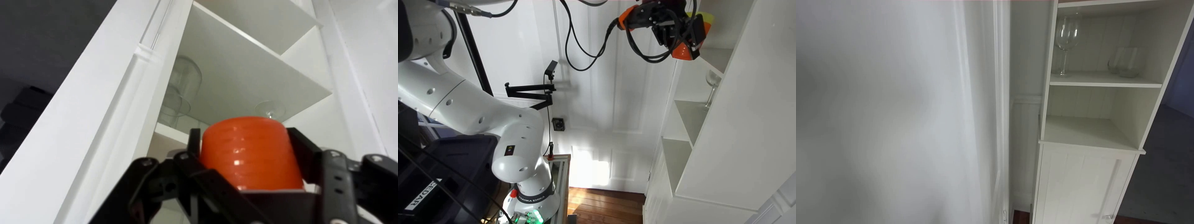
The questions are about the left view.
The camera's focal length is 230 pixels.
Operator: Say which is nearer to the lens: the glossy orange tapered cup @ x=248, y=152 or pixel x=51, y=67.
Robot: The glossy orange tapered cup @ x=248, y=152.
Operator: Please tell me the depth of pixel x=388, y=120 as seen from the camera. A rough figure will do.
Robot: 55 cm.
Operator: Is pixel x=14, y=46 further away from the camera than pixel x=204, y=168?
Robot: Yes.
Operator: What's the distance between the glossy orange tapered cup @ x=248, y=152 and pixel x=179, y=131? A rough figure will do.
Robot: 13 cm.
